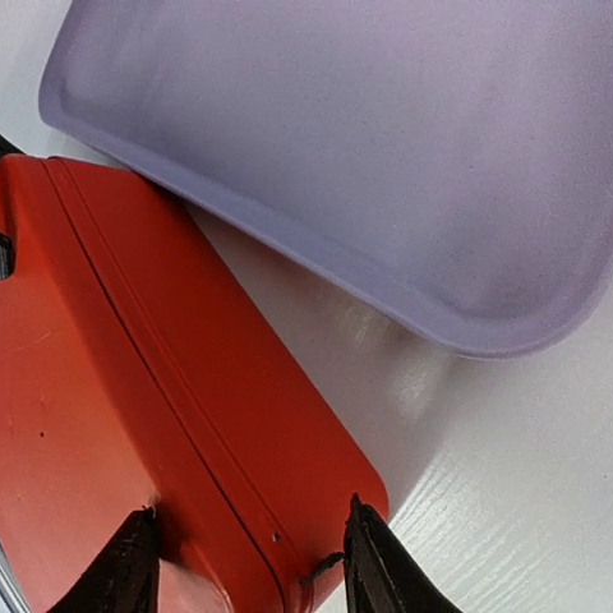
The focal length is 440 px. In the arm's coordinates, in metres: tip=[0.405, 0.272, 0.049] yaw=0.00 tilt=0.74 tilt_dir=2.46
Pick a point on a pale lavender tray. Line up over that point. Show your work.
Pale lavender tray: at (448, 156)
Going straight down, the gripper lands at: (251, 531)
Error right in the picture ≈ 0.035 m
Error up in the picture ≈ 0.095 m
Picture right, in the arm's axes = (cos(yaw), sin(yaw)) = (cos(0.00), sin(0.00)) = (1.000, 0.000)
Picture up, in the arm's axes = (-sin(yaw), cos(yaw)) = (0.000, 1.000)
Move = error right × picture right + error up × picture up = 0.035 × (1.000, 0.000) + 0.095 × (0.000, 1.000) = (0.035, 0.095) m
Goal = tip + move = (0.405, 0.272) + (0.035, 0.095) = (0.440, 0.367) m
Length of the move = √(0.035² + 0.095²) = 0.101 m
Lined up to begin with (within 0.02 m)? 0.101 ≥ 0.02, so no
